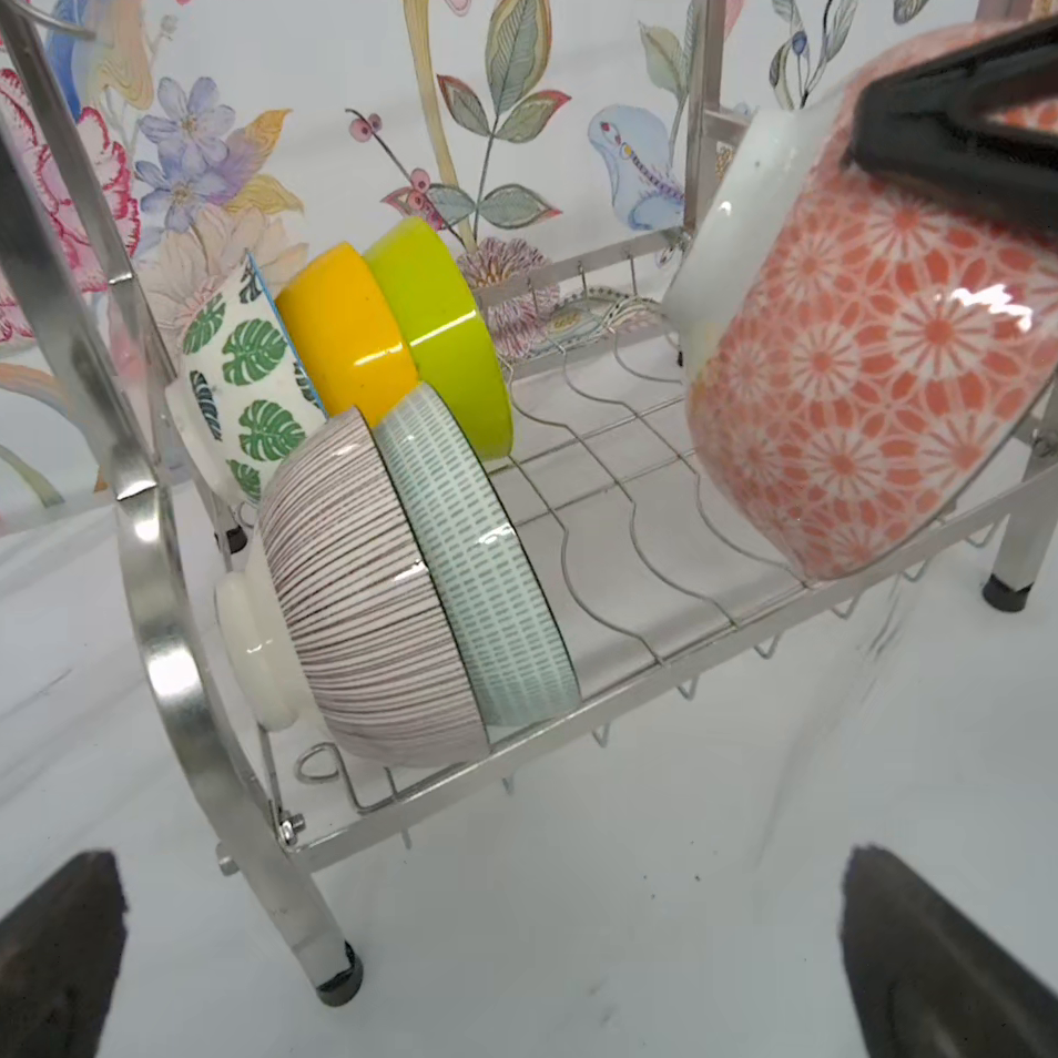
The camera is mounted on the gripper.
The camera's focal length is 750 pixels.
What's the end-to-end length of the brown-striped bowl at (378, 654)? Answer in a sentence.

The length of the brown-striped bowl at (378, 654) is about 3.6 inches.

Please tell me the depth of the leaf-print bowl at (245, 377) as seen from the camera. Answer in a sentence.

The image puts the leaf-print bowl at (245, 377) at a depth of 10.9 inches.

Which one is less deep in the scene, the brown-striped bowl at (378, 654) or the coral flower-patterned bowl at (911, 317)? Answer in a sentence.

Between the brown-striped bowl at (378, 654) and the coral flower-patterned bowl at (911, 317), the lens is nearest to the coral flower-patterned bowl.

What is the distance between the coral flower-patterned bowl at (911, 317) and the leaf-print bowl at (245, 377), measured point to point? Answer in a sentence.

The Euclidean distance from the coral flower-patterned bowl at (911, 317) to the leaf-print bowl at (245, 377) measures 8.7 inches.

